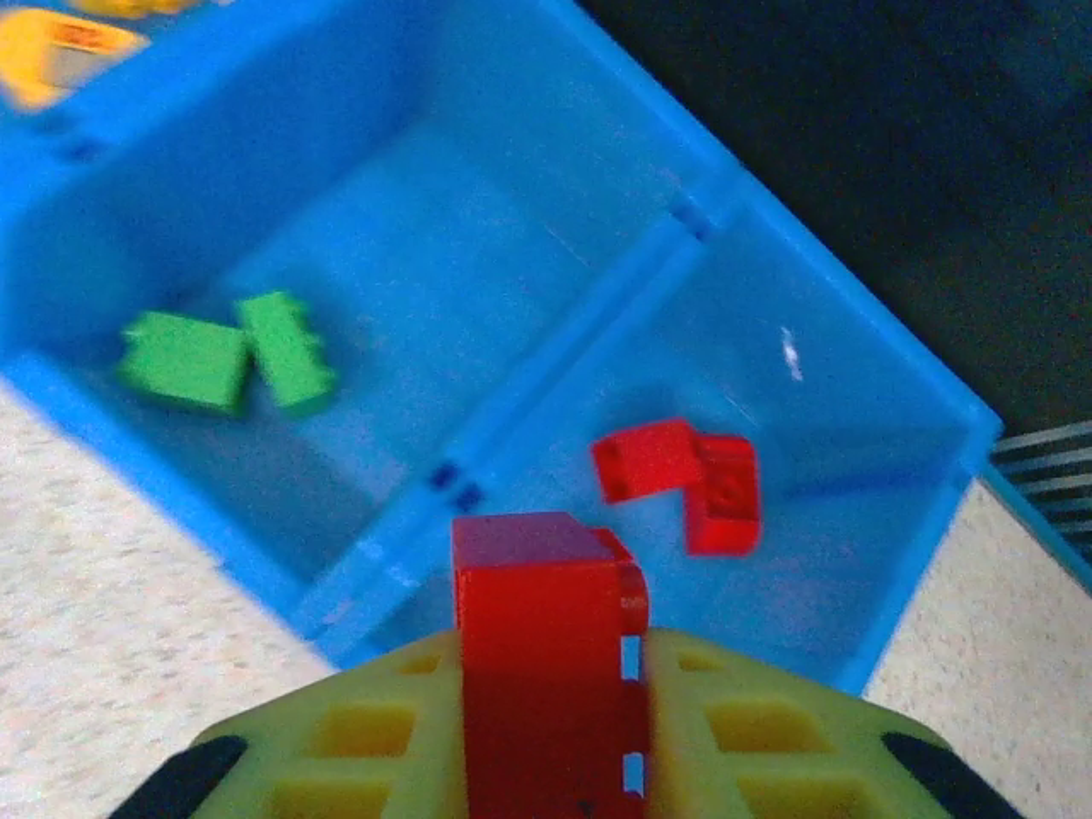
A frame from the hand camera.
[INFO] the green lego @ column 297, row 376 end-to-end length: 5.2 centimeters
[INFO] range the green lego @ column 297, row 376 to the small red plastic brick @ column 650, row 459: 15.8 centimeters
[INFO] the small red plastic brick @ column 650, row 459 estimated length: 4.7 centimeters
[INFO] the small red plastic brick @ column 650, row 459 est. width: 3.1 centimeters
